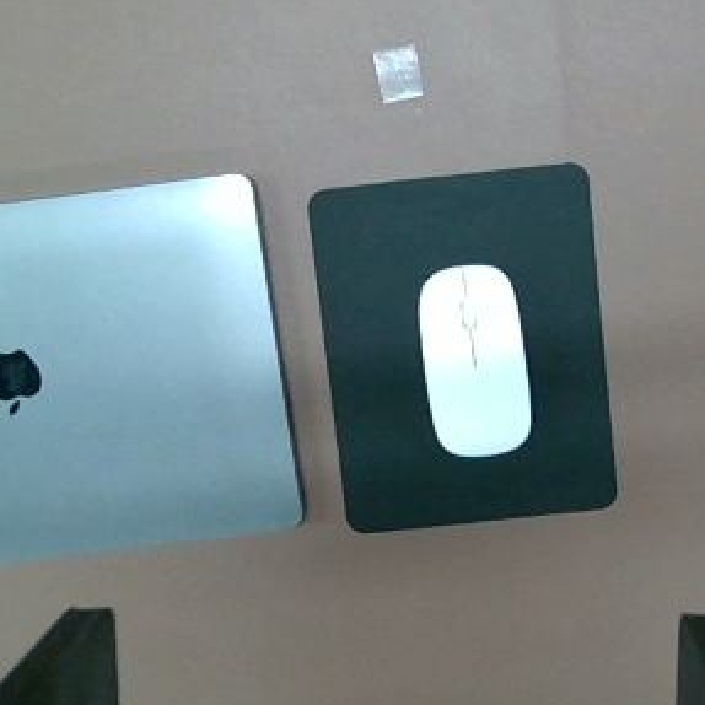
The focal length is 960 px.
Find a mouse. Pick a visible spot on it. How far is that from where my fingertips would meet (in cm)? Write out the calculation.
Where the fingertips would meet: at (399, 635), depth ~ 16.4 cm
Mouse: at (470, 325), depth ~ 55.7 cm
Ahead = object depth - fingertip depth = 55.7 - 16.4 = 39.3 cm
Right of the fingertips ~ 1.7 cm
Down from the fingertips ~ -3.3 cm
Total distance = sqrt(ahead**2 + right**2 + down**2) = sqrt(39.3**2 + 1.7**2 + (-3.3)**2) = 39.5 cm
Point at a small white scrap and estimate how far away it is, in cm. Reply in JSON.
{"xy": [399, 82], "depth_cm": 54.1}
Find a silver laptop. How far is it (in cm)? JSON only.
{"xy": [40, 377], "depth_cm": 55.2}
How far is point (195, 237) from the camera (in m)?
0.54
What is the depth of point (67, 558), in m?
0.57
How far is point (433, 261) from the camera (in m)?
0.55
